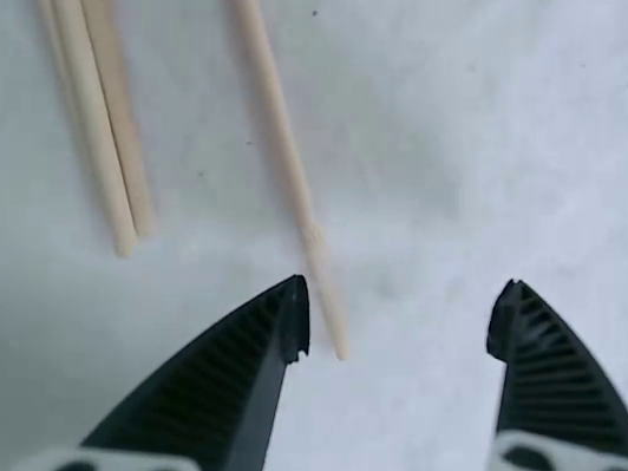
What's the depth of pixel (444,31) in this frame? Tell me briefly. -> Pixel (444,31) appears at a camera distance of 131 mm.
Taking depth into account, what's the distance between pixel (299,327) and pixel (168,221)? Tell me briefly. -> The distance from pixel (299,327) to pixel (168,221) is 44 mm.
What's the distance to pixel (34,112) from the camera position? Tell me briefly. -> Pixel (34,112) has a depth from the camera of 131 mm.
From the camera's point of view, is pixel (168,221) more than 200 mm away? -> Nope.
